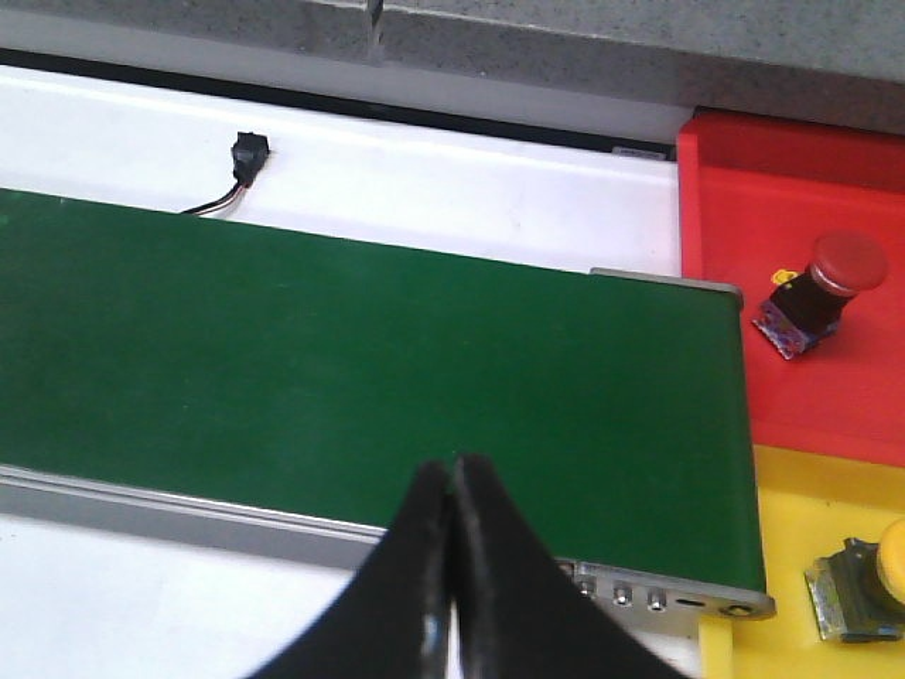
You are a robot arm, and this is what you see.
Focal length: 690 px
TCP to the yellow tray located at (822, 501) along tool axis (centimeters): 21
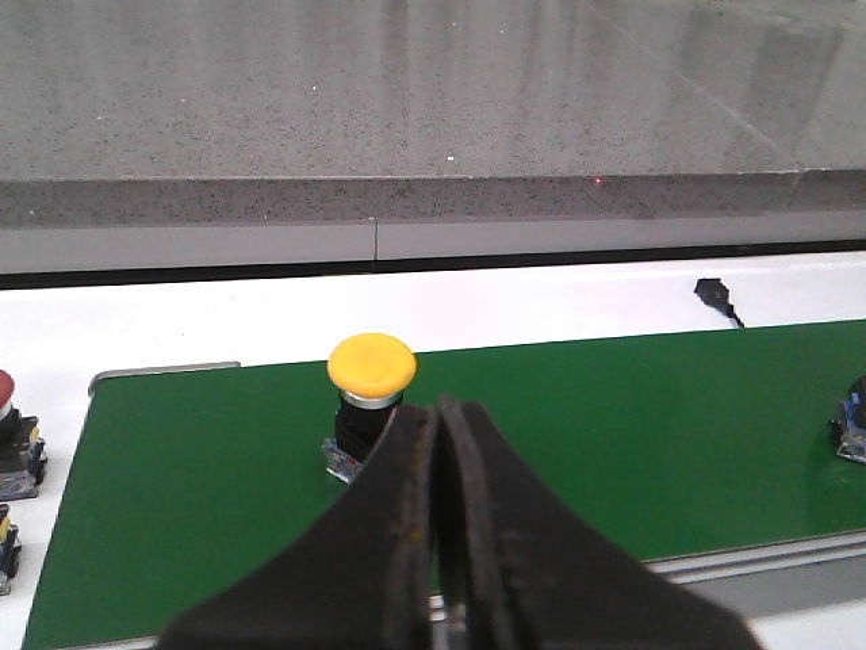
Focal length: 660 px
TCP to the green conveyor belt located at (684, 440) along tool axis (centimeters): 22
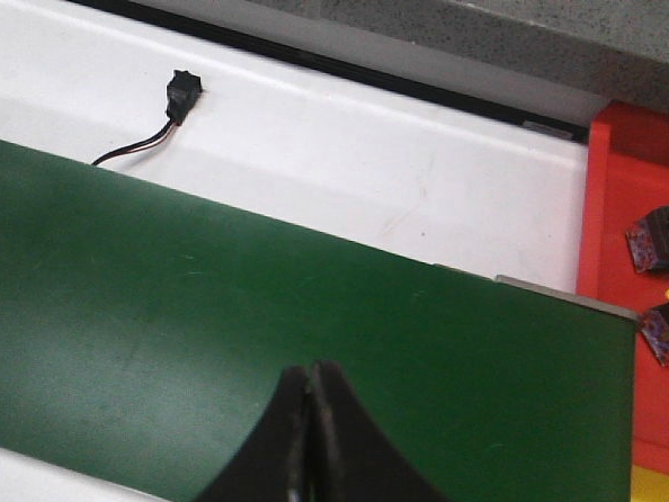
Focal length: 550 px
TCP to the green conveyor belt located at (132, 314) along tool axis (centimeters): 15
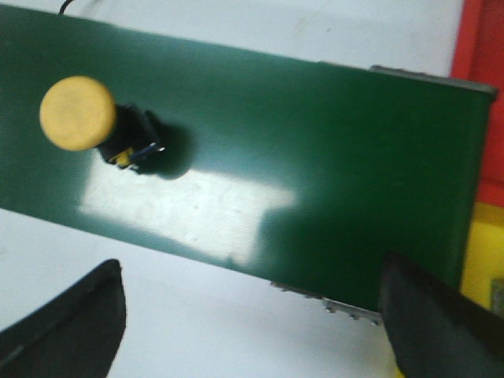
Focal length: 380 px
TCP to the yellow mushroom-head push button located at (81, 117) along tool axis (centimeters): 8
